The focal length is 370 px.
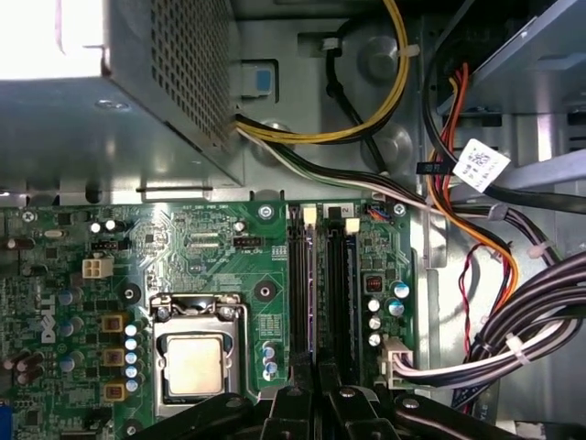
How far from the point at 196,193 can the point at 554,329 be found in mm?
173

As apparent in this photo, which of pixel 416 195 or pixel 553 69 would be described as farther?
pixel 416 195

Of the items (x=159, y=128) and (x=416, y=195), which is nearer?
(x=159, y=128)

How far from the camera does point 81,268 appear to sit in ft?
0.66

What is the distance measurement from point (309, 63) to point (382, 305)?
0.467 feet

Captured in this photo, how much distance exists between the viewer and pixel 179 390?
0.19 meters

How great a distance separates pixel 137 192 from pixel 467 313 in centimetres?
19.7

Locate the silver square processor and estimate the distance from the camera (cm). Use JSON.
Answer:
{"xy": [196, 361], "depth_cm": 19.1}

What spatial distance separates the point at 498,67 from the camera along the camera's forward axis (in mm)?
144

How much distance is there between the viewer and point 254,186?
20.9cm

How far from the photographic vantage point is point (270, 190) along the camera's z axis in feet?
0.69

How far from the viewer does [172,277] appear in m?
0.20

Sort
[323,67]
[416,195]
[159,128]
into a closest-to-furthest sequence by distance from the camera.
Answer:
[159,128] → [416,195] → [323,67]

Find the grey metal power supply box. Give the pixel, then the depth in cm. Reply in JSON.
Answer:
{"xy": [137, 100], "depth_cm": 7.1}

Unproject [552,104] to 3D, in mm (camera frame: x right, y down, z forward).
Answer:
(137, -63, 188)

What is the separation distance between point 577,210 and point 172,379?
0.640 feet

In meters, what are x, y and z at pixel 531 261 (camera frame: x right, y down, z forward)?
(0.142, 0.022, 0.213)

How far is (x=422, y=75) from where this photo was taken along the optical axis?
0.666 feet

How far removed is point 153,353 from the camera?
19.3 centimetres
